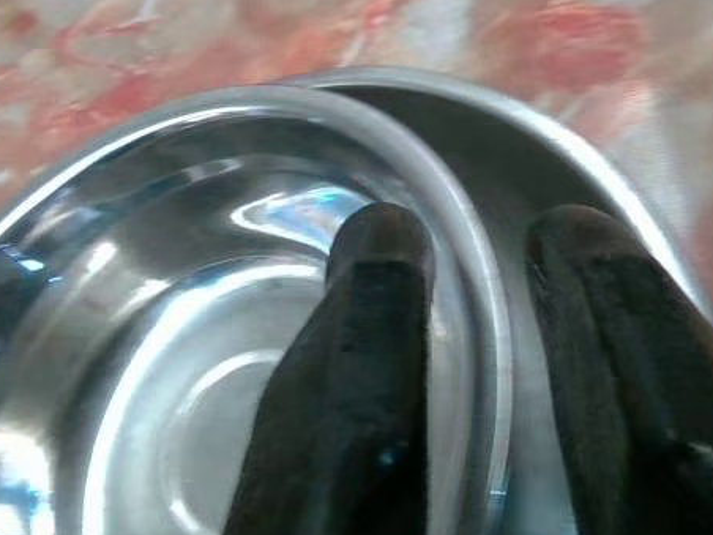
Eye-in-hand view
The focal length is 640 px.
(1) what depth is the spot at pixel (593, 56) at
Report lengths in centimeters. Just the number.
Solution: 17.5
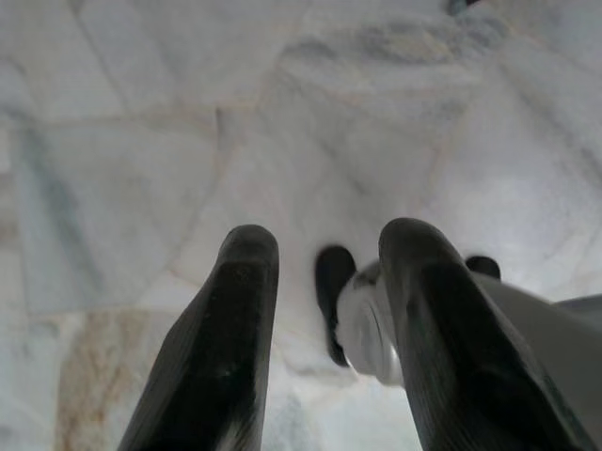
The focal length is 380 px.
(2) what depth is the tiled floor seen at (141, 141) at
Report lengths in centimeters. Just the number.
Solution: 63.2
